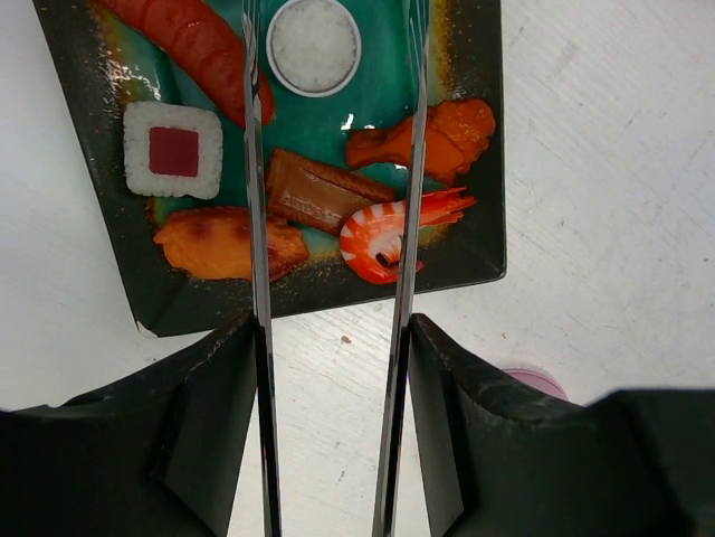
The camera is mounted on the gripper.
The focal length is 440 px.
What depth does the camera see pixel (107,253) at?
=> approximately 246 mm
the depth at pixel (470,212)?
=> approximately 240 mm
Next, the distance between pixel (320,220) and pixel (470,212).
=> approximately 83 mm
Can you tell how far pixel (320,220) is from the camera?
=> approximately 226 mm
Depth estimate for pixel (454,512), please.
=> approximately 82 mm
